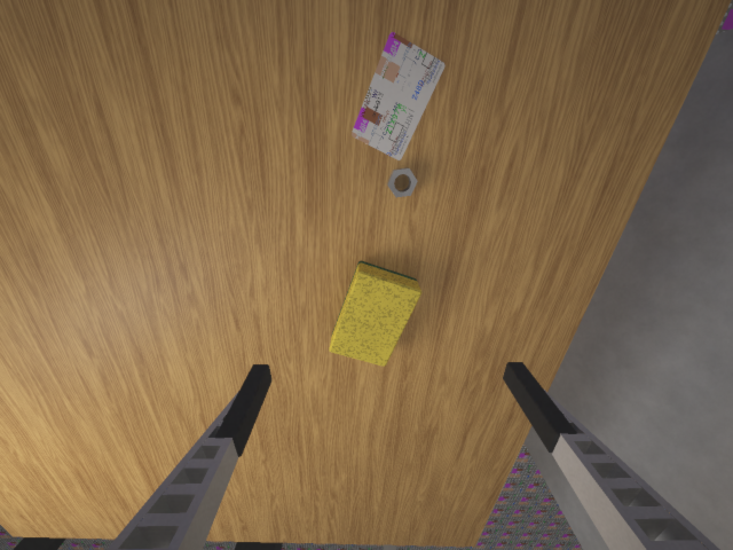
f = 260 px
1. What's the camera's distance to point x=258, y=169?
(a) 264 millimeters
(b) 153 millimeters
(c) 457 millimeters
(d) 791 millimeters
a
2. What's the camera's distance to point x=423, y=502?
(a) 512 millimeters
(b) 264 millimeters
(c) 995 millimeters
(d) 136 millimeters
a
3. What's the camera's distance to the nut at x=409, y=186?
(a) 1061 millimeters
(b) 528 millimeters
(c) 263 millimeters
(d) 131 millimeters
c
